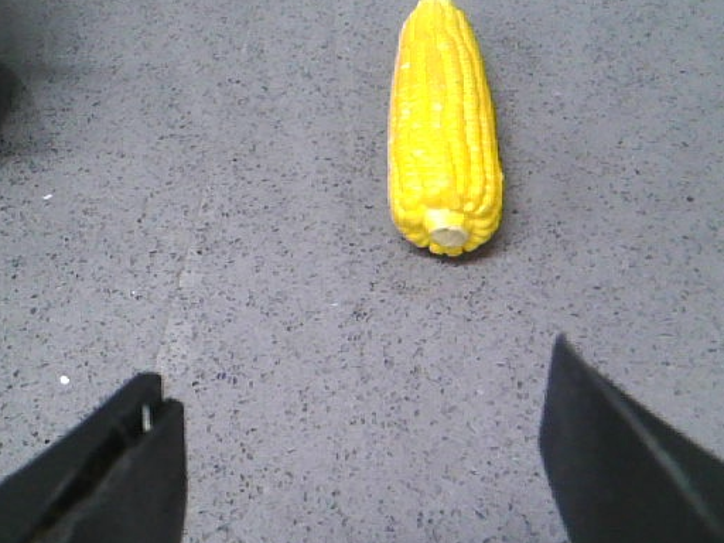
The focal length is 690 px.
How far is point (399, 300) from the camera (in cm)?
30.9
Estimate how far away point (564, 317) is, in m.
0.300
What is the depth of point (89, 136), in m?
0.382
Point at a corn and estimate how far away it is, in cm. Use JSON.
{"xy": [441, 147], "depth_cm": 30.0}
